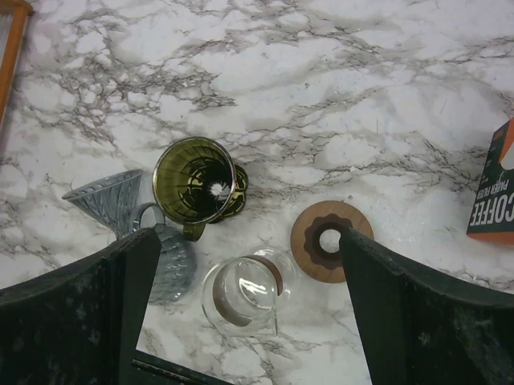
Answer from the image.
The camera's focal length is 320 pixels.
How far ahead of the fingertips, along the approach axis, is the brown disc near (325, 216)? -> Approximately 148 millimeters.
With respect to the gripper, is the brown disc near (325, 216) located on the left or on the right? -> The brown disc near (325, 216)? right.
